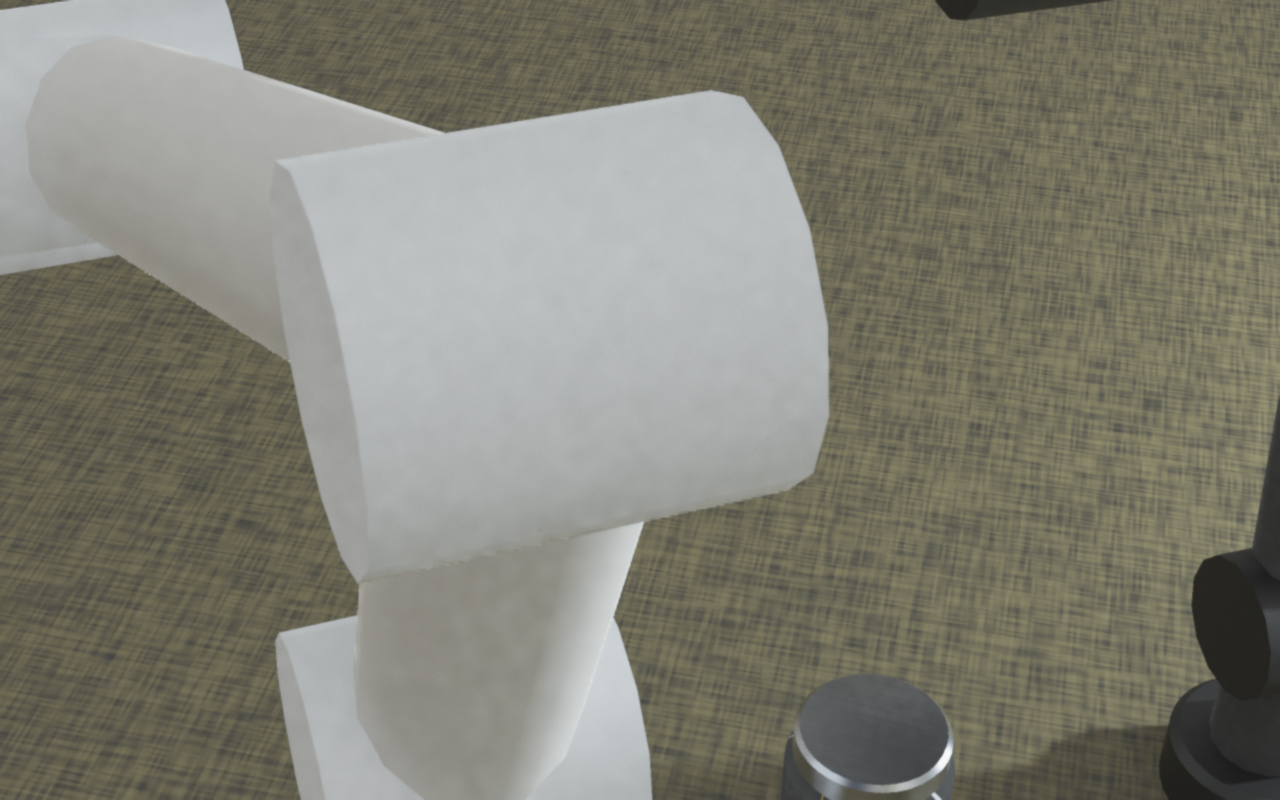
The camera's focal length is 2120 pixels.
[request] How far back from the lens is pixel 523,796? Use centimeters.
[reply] The camera is 68.9 cm from pixel 523,796.
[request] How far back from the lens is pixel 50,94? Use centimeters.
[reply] The camera is 75.0 cm from pixel 50,94.
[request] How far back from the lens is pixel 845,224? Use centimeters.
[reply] The camera is 132.6 cm from pixel 845,224.
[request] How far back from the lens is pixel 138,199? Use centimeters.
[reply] The camera is 64.9 cm from pixel 138,199.
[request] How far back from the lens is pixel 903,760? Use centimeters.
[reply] The camera is 82.5 cm from pixel 903,760.
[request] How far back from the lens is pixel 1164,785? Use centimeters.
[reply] The camera is 96.2 cm from pixel 1164,785.
